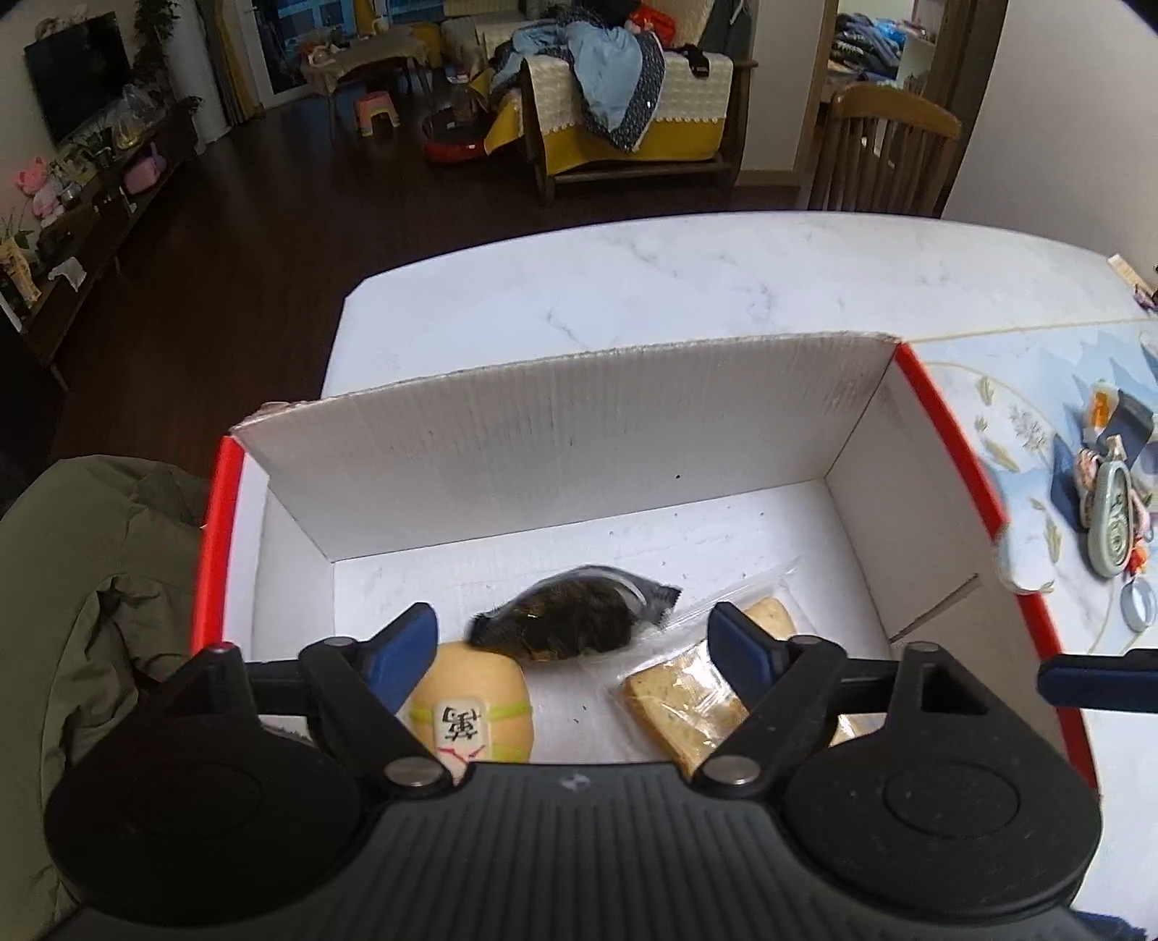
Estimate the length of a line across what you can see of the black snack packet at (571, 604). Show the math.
Actual size ~ 3.4 cm
Endpoints: (566, 571), (579, 657)
Size in pixels = sqrt((579 - 566)**2 + (657 - 571)**2) = 87 px
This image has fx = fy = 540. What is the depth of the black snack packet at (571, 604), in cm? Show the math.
Distance = focal length * actual size / size in pixels = 540 * 3.4 / 87 = 21.1 cm
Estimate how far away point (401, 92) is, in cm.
258.5
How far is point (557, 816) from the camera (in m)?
0.053
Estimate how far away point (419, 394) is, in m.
0.186
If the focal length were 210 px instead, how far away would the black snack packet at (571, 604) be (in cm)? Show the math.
Distance = focal length * actual size / size in pixels = 210 * 3.4 / 87 = 8.2 cm
